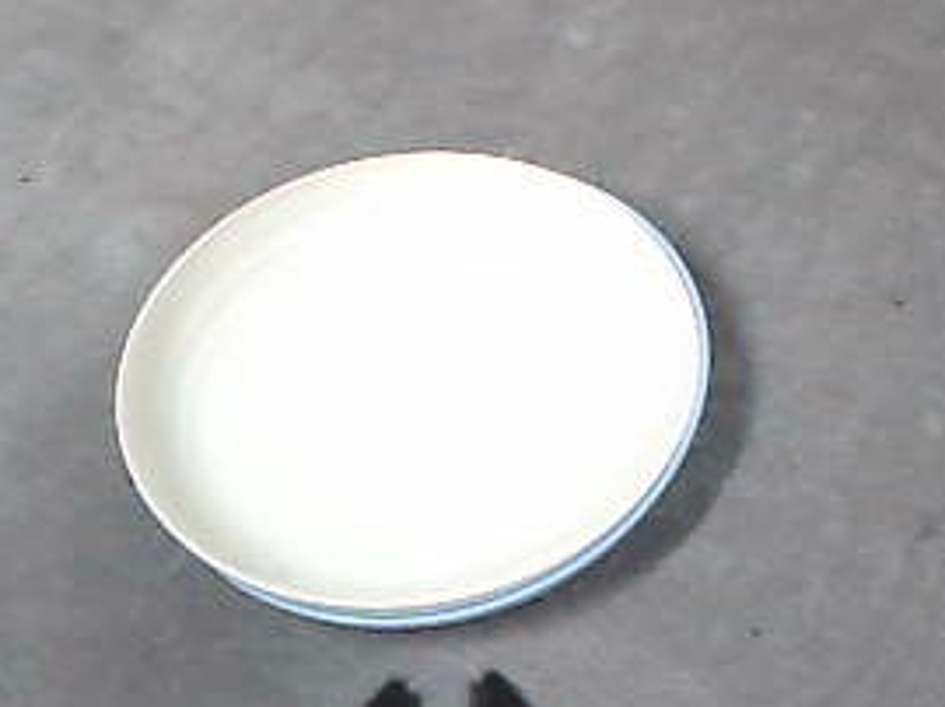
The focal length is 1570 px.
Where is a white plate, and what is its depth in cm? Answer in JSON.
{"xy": [414, 383], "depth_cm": 56.5}
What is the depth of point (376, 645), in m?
0.516
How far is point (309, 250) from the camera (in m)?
0.613
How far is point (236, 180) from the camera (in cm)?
66.0
